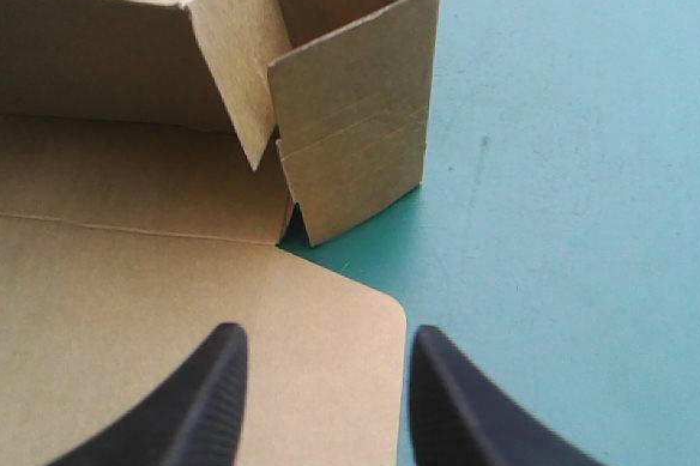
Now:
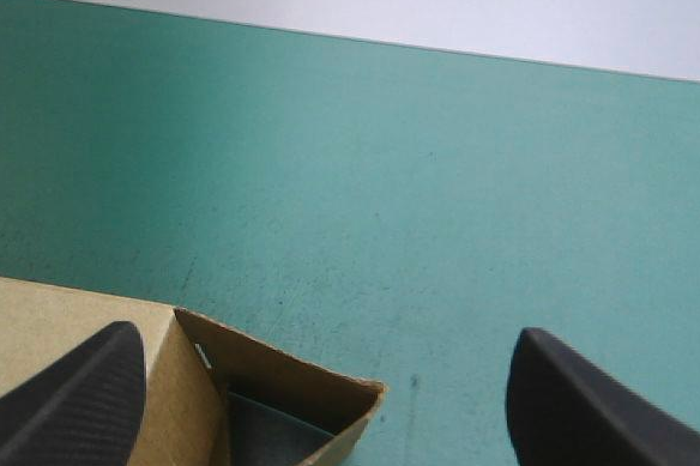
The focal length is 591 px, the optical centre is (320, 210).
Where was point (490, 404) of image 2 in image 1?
[561, 160]
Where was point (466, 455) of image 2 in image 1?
[533, 198]
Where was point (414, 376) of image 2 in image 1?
[484, 138]
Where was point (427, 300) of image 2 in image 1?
[501, 80]
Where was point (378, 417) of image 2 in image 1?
[446, 167]
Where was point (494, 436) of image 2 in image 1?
[563, 184]
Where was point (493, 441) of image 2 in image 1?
[562, 188]
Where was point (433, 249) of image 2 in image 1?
[510, 42]
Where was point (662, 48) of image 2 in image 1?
out of view
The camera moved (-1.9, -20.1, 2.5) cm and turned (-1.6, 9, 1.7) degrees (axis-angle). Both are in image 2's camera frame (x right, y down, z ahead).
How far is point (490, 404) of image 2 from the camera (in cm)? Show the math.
Match in image 1: (561, 160)
Lens distortion: small
With the camera's turn undone = (561, 160) rotated by (1.6, -9, -1.7) degrees = (457, 141)
Shift in y = 141 − 404 = -263 px
Pixels from centre = 141 − 210 = -69 px
Depth = (focal length × move down − pixels from centre × move ahead) ÷ shift = (591 × (-20.1) − (-69) × 2.5) ÷ (-263) = (-11879.1 − (-172.5)) ÷ (-263) = -11706.6 ÷ (-263) = 44.5 cm
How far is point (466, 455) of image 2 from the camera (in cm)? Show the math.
Match in image 1: (533, 198)
Lens distortion: small
With the camera's turn undone = (533, 198) rotated by (1.6, -9, -1.7) degrees = (432, 178)
Shift in y = 178 − 455 = -277 px
Pixels from centre = 178 − 210 = -32 px
Depth = (focal length × move down − pixels from centre × move ahead) ÷ shift = (591 × (-20.1) − (-32) × 2.5) ÷ (-277) = (-11879.1 − (-80)) ÷ (-277) = -11799.1 ÷ (-277) = 42.6 cm
